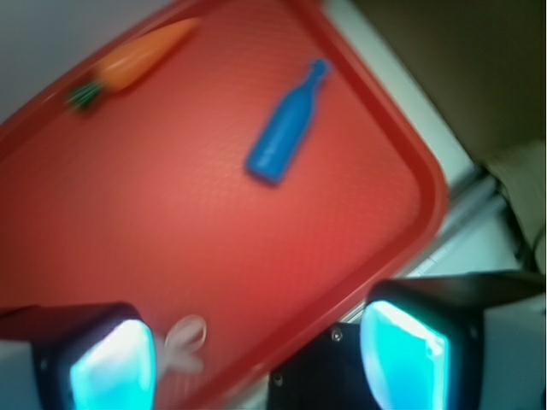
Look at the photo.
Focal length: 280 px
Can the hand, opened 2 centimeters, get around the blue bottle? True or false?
False
